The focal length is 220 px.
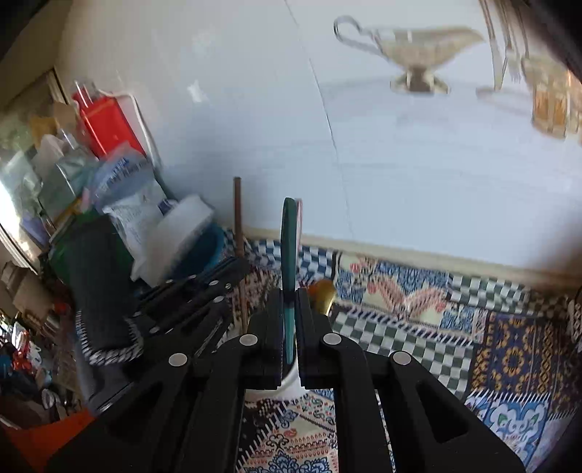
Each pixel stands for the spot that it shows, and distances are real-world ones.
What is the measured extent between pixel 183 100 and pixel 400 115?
289mm

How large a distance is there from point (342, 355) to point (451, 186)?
0.22m

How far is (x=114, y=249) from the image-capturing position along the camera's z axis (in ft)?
0.27

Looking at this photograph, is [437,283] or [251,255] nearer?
[437,283]

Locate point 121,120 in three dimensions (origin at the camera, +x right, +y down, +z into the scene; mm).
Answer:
(-354, -260, 339)

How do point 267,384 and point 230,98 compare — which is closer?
point 267,384

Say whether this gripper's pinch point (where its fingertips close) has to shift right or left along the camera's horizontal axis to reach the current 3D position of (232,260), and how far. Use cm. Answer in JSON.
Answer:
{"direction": "left", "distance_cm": 5.1}

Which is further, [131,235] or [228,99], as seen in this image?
[131,235]

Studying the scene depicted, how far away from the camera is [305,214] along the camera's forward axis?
33.4 centimetres

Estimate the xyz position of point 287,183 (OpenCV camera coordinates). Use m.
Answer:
(0.004, -0.078, 0.303)

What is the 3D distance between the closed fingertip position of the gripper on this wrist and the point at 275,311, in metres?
0.03

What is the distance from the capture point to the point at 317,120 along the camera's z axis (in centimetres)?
21.2

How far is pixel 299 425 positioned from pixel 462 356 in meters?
0.22

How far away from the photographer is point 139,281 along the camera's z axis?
353 millimetres

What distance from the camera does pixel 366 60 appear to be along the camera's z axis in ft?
0.46

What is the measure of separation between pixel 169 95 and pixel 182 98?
3.2 cm

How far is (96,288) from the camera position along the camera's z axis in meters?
0.07

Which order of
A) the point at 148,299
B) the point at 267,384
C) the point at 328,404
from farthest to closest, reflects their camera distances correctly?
the point at 328,404 → the point at 148,299 → the point at 267,384

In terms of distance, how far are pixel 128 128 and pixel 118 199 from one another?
7.86 inches

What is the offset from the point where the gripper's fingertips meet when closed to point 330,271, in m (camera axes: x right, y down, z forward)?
(0.069, 0.012, 0.212)

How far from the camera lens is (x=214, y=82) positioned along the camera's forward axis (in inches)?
8.67

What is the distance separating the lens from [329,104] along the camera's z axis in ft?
0.62

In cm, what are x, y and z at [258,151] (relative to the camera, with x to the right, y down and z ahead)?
(-3.6, -11.9, 28.2)

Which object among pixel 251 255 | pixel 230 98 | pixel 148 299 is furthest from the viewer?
pixel 251 255

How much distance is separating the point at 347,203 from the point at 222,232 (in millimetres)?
259

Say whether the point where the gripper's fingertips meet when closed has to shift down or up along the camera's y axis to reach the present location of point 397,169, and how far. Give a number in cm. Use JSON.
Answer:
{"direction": "up", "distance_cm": 11.1}

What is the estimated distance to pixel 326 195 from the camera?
11.27 inches
